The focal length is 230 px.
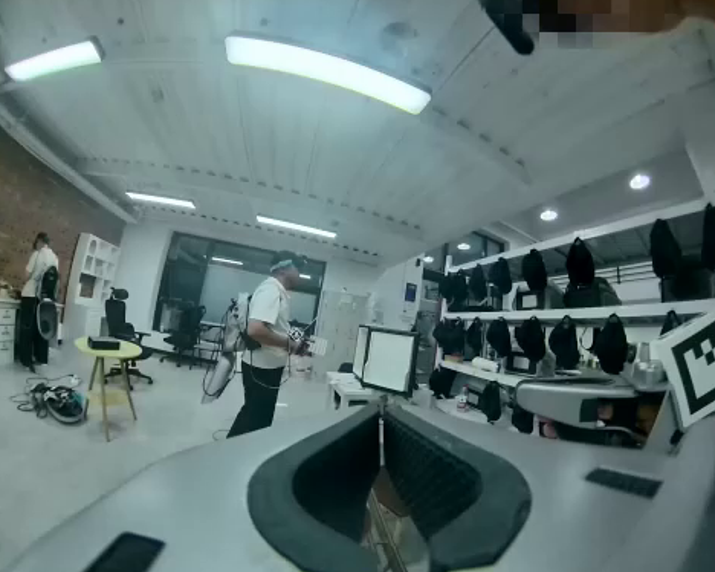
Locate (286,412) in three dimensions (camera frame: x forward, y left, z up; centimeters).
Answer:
(263.6, 91.4, -157.5)

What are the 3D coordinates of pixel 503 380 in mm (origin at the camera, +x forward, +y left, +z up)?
(1244, -927, -603)

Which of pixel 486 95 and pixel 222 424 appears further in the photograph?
pixel 222 424

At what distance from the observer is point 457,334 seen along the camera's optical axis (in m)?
1.69

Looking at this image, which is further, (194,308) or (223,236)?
(223,236)

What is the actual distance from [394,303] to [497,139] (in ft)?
13.86

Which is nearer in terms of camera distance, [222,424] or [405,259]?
[222,424]

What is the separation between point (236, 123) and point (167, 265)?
13.109ft

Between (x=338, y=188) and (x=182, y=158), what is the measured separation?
2.06 metres

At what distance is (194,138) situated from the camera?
2.04 meters

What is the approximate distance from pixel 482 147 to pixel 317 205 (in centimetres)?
223.3

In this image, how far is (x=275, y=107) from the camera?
167.3 centimetres

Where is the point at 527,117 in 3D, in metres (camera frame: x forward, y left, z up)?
(1.244, -1.242, 1.291)

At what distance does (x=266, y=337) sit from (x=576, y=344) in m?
1.77

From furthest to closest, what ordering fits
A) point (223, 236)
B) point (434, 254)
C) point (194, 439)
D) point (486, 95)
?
point (434, 254), point (223, 236), point (194, 439), point (486, 95)

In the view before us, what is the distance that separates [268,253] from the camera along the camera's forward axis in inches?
196.60

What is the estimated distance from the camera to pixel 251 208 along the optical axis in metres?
3.73

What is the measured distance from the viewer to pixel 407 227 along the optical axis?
3597 millimetres

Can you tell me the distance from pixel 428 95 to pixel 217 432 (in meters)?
3.12

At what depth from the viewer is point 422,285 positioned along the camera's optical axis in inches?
231.73

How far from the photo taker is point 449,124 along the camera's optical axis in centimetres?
152.1

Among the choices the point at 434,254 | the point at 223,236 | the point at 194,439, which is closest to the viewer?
the point at 194,439

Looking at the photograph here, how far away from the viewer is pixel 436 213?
9.847 ft
